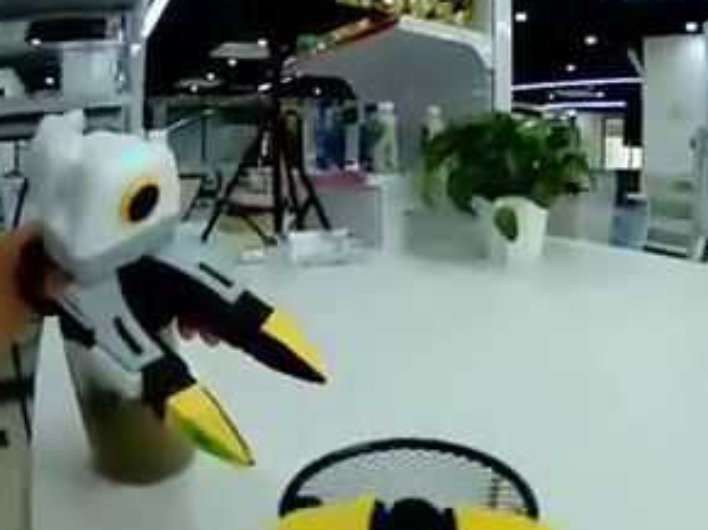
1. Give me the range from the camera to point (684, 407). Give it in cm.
37.2cm
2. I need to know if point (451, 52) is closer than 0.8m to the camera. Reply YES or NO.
NO
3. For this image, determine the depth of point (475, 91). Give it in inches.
50.1in
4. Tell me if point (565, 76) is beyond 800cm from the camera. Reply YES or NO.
NO
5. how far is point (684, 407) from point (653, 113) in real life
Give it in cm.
499.4cm
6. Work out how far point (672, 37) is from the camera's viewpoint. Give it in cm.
394.4cm
